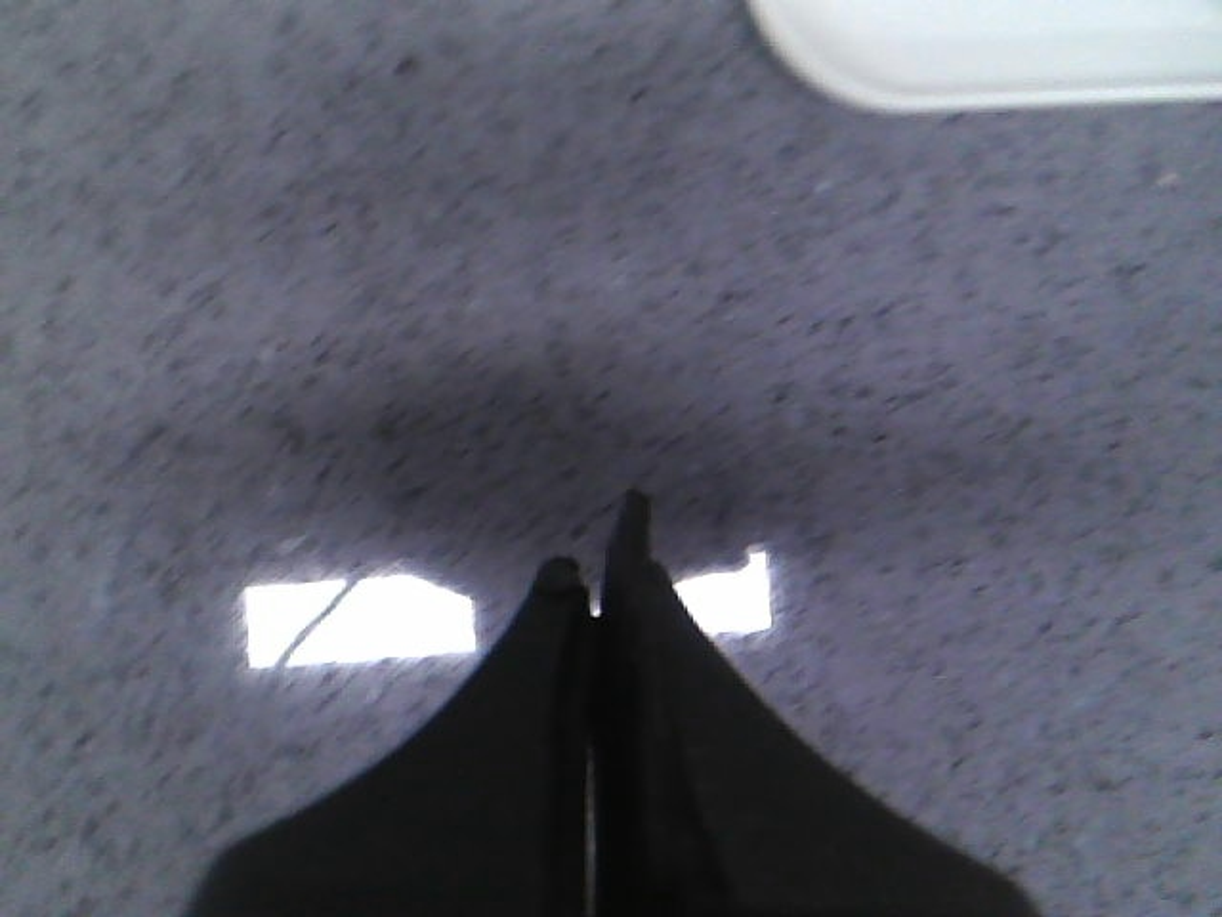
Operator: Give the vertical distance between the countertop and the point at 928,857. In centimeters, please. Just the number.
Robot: 15.1
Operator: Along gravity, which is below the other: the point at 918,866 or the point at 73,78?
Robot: point at 73,78
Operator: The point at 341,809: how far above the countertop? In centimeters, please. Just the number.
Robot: 14.7
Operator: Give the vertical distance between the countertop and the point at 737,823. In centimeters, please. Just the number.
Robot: 14.8
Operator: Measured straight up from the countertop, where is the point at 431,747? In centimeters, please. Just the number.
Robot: 13.8
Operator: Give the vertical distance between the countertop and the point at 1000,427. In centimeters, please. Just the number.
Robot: 0.0
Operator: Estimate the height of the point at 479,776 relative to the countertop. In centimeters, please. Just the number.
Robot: 14.2
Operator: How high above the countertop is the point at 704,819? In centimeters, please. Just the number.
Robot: 14.8
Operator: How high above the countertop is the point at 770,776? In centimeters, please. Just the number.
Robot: 14.2
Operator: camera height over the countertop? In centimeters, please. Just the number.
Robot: 21.2
